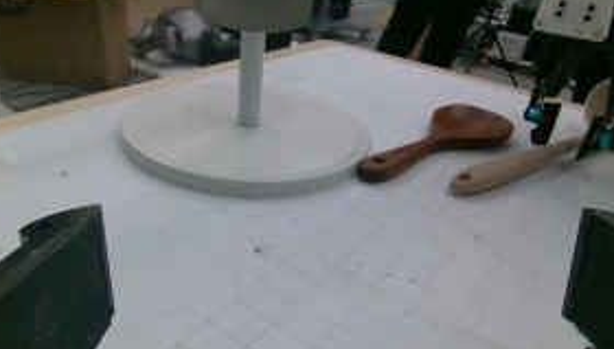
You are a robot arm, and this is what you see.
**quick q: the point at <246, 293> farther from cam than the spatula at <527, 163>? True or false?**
False

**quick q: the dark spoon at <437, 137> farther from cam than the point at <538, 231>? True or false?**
True

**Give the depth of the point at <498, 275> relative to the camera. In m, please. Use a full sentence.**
The point at <498, 275> lies at roughly 0.28 meters from the camera.

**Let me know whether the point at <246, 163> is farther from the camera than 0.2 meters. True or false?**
True

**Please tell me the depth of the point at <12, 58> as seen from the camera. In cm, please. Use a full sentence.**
From the lens, the point at <12, 58> is about 214 centimeters away.

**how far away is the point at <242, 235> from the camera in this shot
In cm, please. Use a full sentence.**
Along the camera's viewing axis, the point at <242, 235> is 29 centimeters out.

